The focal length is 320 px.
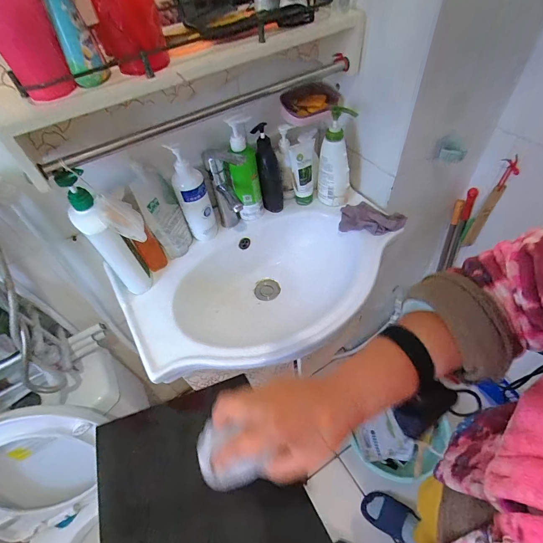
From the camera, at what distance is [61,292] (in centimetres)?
75.7

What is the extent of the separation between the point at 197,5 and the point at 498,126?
739 millimetres

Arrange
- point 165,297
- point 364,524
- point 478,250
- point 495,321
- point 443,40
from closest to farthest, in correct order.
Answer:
point 495,321 → point 443,40 → point 165,297 → point 478,250 → point 364,524

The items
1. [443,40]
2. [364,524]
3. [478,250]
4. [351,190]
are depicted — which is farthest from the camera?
[364,524]

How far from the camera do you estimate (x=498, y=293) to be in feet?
1.059

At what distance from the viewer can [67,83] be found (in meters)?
0.445

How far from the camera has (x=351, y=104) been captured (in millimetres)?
793

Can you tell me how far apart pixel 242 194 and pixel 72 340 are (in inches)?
22.26

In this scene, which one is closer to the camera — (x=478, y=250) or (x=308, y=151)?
(x=308, y=151)

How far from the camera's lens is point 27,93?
44.1cm

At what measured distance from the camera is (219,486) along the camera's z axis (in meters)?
0.307

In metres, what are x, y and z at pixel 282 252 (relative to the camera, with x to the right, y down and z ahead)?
(0.029, -0.050, 0.857)

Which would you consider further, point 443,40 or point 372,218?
point 372,218

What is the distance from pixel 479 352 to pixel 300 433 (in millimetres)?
195

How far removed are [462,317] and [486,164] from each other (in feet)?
2.449

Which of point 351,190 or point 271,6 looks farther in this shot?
point 351,190

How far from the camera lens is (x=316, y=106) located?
714mm

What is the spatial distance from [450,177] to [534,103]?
22.1 centimetres

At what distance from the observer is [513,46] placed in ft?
2.285

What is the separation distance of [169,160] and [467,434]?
0.758 m

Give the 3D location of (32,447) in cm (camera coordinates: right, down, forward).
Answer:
(-55.2, 40.8, 74.9)

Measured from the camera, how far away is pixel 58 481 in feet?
2.772

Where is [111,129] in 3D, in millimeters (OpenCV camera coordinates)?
(-288, -255, 581)
